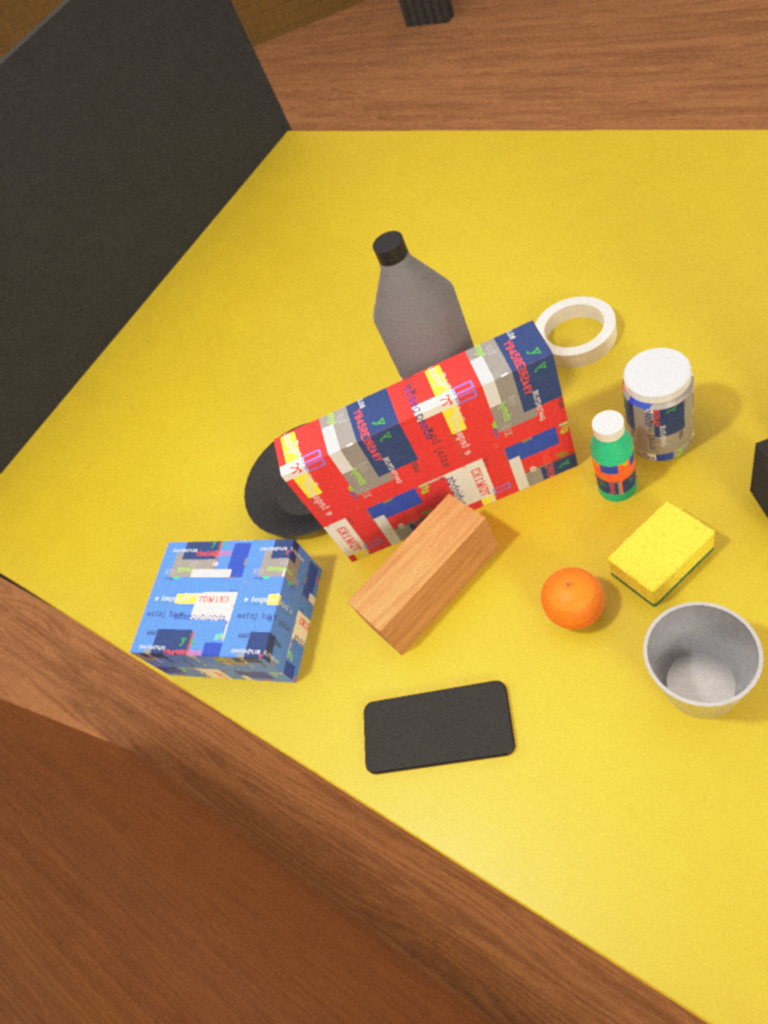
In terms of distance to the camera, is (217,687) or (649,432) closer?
(649,432)

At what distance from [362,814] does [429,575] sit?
34.25 inches

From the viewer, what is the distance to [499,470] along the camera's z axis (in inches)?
31.53

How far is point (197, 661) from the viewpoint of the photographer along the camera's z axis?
0.800 metres

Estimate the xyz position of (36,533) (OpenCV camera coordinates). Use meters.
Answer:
(-0.541, 0.033, 1.106)

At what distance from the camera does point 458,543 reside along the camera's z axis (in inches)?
29.54

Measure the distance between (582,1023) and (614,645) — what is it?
2.638ft

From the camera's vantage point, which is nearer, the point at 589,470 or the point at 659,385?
the point at 659,385

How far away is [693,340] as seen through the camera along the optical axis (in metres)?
0.867

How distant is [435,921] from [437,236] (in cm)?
118.7

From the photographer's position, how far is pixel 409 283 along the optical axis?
0.678m

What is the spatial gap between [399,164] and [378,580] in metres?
0.886

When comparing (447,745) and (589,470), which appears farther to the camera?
(589,470)

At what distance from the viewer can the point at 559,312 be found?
94.2 cm

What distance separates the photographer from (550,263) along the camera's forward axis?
1.024 meters

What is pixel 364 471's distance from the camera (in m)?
0.746

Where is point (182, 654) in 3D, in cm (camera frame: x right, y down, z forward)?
(-22.3, 15.8, 78.7)
